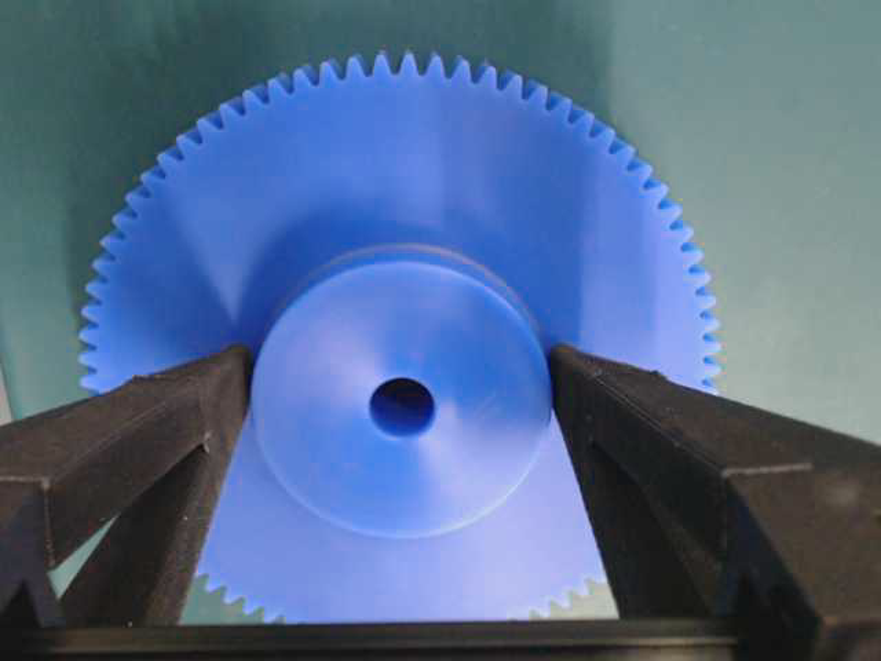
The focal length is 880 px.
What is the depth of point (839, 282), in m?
0.183
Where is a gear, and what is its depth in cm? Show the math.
Position in the image: (402, 230)
Edges: (81, 337), (712, 337)
Apparent span = 712 - 81 = 631 px
Actual span ≈ 12.3 cm
Distance = focal length · actual span / apparent span = 880 · 12.3 / 631 = 17.2 cm
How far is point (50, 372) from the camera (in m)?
0.184
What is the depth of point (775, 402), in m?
0.191
